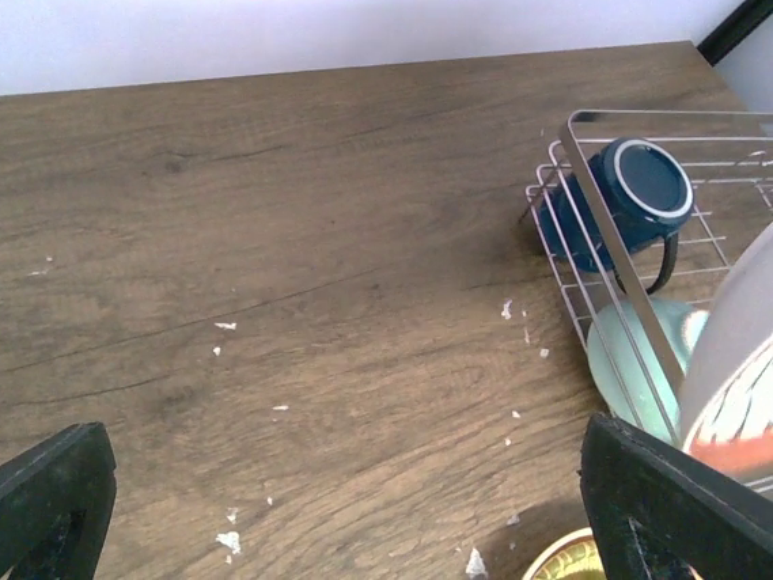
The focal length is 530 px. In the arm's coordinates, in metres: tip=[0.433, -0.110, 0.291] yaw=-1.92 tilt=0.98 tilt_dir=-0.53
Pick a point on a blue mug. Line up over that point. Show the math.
Blue mug: pixel (647, 192)
Going straight down, the gripper lands at: (236, 532)
Error right in the picture: about 0.279 m
Error up in the picture: about 0.223 m
Picture right, in the arm's axes = (cos(yaw), sin(yaw)) = (cos(-1.92), sin(-1.92)) = (-0.342, -0.940)
Picture up, in the arm's axes = (-sin(yaw), cos(yaw)) = (0.940, -0.342)
Move = error right * picture right + error up * picture up = 0.279 * (-0.342, -0.940) + 0.223 * (0.940, -0.342) = (0.114, -0.339) m
Target = tip + move = (0.433, -0.110) + (0.114, -0.339) = (0.547, -0.449) m
Length of the move = sqrt(0.114^2 + (-0.339)^2) = 0.358 m
Lined up before the move (within 0.02 m)? 0.358 >= 0.02, so no
